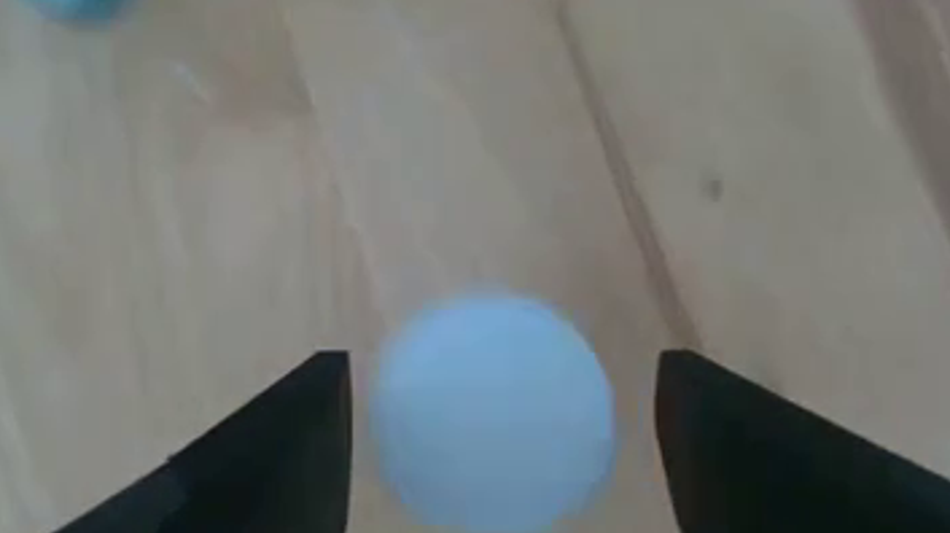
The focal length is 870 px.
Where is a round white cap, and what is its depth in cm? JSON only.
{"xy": [491, 407], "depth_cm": 8.9}
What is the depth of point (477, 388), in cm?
9.0
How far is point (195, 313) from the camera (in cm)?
16.1
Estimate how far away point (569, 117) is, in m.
0.153
